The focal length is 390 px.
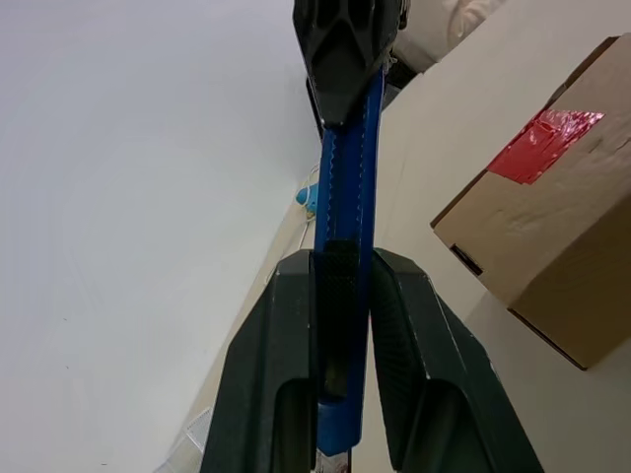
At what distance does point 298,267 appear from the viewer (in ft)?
0.269

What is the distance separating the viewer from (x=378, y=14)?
0.313 ft

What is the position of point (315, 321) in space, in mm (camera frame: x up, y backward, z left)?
(-14, -65, 0)

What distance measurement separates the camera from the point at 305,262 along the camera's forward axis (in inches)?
3.31

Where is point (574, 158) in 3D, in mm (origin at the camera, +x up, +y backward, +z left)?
(34, -160, -108)

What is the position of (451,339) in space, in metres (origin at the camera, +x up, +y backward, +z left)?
(-0.017, -0.067, -0.023)

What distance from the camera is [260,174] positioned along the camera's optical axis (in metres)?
0.809

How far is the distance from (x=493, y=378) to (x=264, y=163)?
792mm

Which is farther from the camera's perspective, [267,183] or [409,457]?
[267,183]

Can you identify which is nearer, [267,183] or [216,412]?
[216,412]

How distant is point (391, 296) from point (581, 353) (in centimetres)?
12.5

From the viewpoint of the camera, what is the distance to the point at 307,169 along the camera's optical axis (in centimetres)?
87.2

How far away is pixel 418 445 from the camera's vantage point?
2.57 inches

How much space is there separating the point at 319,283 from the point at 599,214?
0.105 meters

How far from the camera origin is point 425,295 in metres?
0.075

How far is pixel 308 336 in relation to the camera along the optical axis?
0.207ft

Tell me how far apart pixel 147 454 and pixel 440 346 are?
61.5 cm

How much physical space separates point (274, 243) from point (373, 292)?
0.694m

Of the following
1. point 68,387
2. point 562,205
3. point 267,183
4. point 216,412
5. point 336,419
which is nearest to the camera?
point 216,412

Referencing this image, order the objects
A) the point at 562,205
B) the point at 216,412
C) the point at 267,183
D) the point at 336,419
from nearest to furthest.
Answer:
the point at 216,412, the point at 336,419, the point at 562,205, the point at 267,183

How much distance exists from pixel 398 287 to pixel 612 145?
12.9 centimetres

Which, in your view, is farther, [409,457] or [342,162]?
[342,162]

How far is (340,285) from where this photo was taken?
8.7cm
